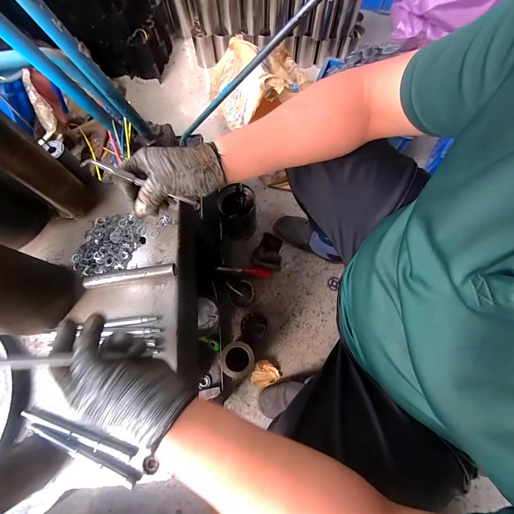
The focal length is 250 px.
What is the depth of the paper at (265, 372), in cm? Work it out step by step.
Opposite edges: (256, 362), (278, 380)
Actual size across the view ≈ 8.5 cm
Size in the image = sqrt((278 - 256)^2 + (380 - 362)^2) = 28 px
Depth = focal length * actual size / size in the image = 250 * 8.5 / 28 = 75.9 cm
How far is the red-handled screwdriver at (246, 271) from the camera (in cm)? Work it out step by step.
Opposite edges: (214, 270), (272, 271)
Actual size across the view ≈ 19.3 cm
Size in the image = sqrt((272 - 214)^2 + (271 - 270)^2) = 58 px
Depth = focal length * actual size / size in the image = 250 * 19.3 / 58 = 83.2 cm
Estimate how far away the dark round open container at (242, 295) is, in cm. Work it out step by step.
Opposite edges: (228, 294), (256, 294)
Actual size across the view ≈ 8.9 cm
Size in the image = 256 - 228 = 28 px
Depth = focal length * actual size / size in the image = 250 * 8.9 / 28 = 79.5 cm
